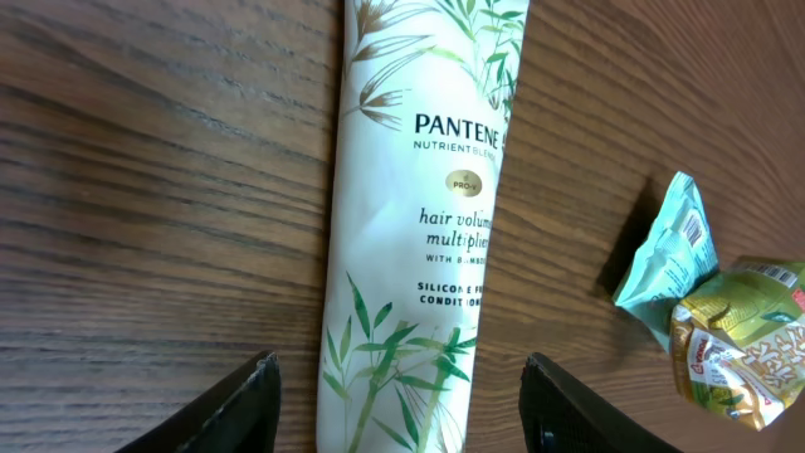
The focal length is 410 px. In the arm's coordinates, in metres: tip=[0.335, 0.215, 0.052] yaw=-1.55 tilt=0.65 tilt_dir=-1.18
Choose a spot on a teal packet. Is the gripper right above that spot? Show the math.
Teal packet: pixel (674, 263)
Spot straight below the gripper: (302, 296)
Gap right in the image ~ 0.215 m
Gap up in the image ~ -0.016 m (measured in the arm's xy plane; from this camera angle, the point appears above the landing spot)
Image right, in the arm's axes = (cos(yaw), sin(yaw)) = (cos(-1.55), sin(-1.55)) = (0.021, -1.000)
Image up, in the arm's axes = (-sin(yaw), cos(yaw)) = (1.000, 0.021)
Move = gap right * image right + gap up * image up = 0.215 * (0.021, -1.000) + (-0.016) * (1.000, 0.021) = (-0.011, -0.215) m
New position = tip + move = (0.335, 0.215) + (-0.011, -0.215) = (0.324, 0.000) m
Distance to move = sqrt((-0.011)**2 + (-0.215)**2) = 0.215 m
Lined up (within 0.02 m)? 0.215 >= 0.02, so no
